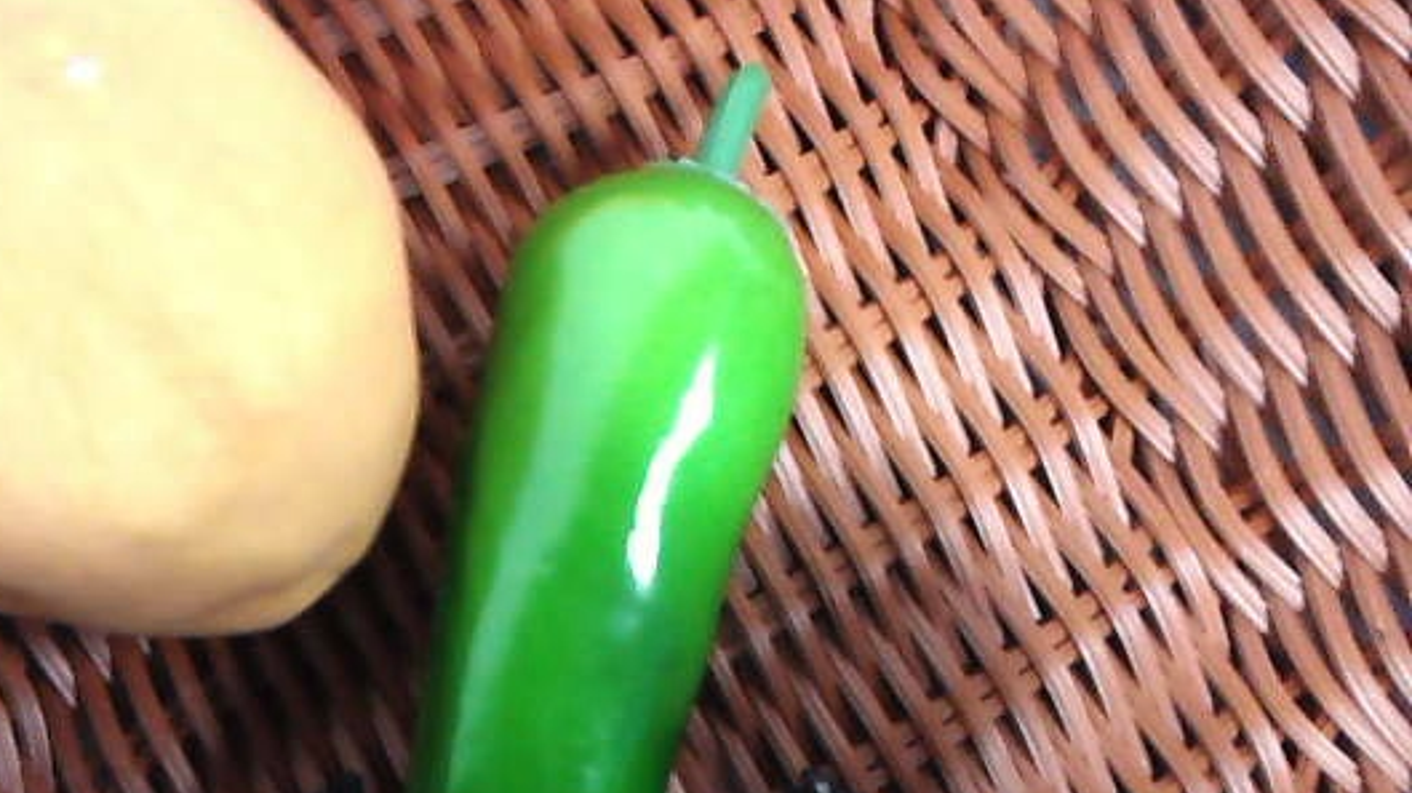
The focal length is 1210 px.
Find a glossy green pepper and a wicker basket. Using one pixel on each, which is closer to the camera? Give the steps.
Glossy green pepper: pixel (639, 396), depth ≈ 12.2 cm
Wicker basket: pixel (1077, 567), depth ≈ 15.0 cm
Comparison: 12.2 < 15.0
Closer to the camera: glossy green pepper
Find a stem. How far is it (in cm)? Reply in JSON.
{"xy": [732, 121], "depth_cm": 14.4}
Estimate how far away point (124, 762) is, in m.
0.14
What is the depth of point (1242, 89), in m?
0.15
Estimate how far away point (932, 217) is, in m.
0.15
